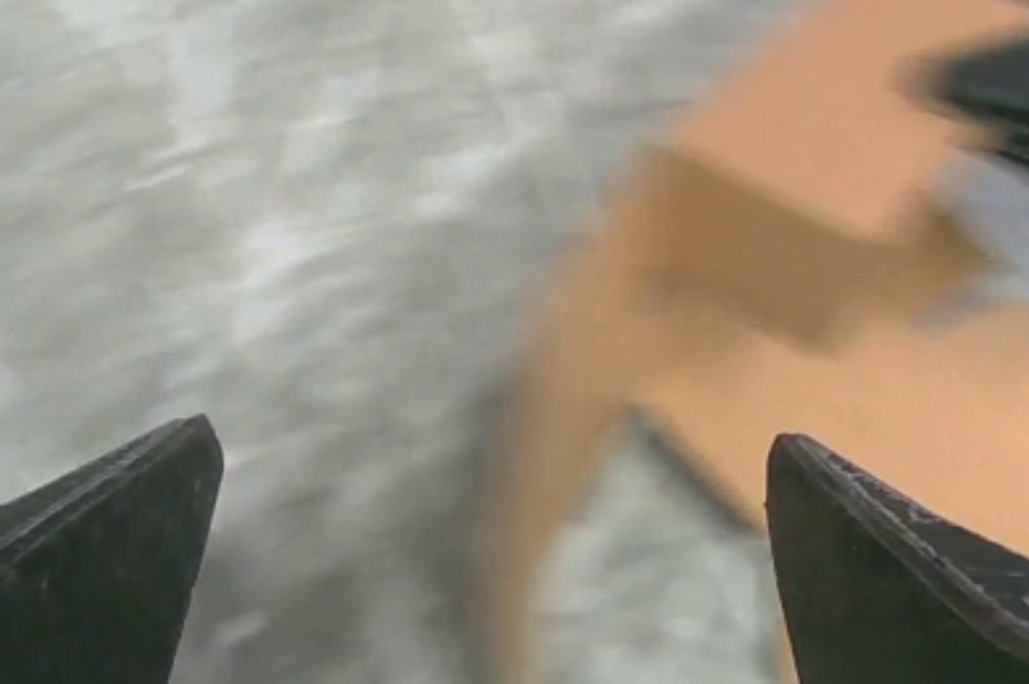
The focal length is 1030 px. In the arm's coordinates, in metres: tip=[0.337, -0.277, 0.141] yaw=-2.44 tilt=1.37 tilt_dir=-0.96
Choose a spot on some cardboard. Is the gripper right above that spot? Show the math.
Cardboard: pixel (756, 277)
Where the gripper would land: (292, 614)
Offset right in the image ≈ 0.082 m
Offset up in the image ≈ 0.071 m
Image right, in the arm's axes = (cos(yaw), sin(yaw)) = (cos(-2.44), sin(-2.44)) = (-0.764, -0.645)
Image up, in the arm's axes = (-sin(yaw), cos(yaw)) = (0.645, -0.764)
Move = offset right × image right + offset up × image up = 0.082 × (-0.764, -0.645) + 0.071 × (0.645, -0.764) = (-0.017, -0.107) m
Goal = tip + move = (0.337, -0.277) + (-0.017, -0.107) = (0.320, -0.384) m
Distance to move = √((-0.017)² + (-0.107)²) = 0.108 m
Lined up (within 0.02 m)? 0.108 ≥ 0.02, so no
